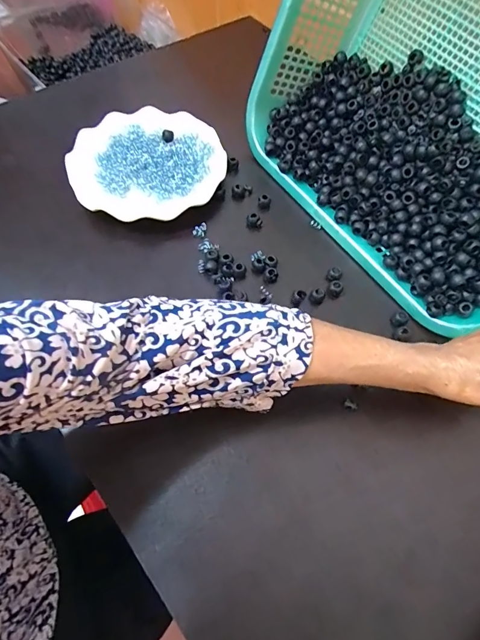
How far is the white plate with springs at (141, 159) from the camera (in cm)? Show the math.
Opposite edges: (65, 163), (227, 163)
Actual span ≈ 20.3 cm
Span in pixels = 227 − 65 = 162 px
Focal length ≈ 370 px
Distance from the camera = focal length × actual span / span in pixels = 370 × 20.3 / 162 = 46.4 cm
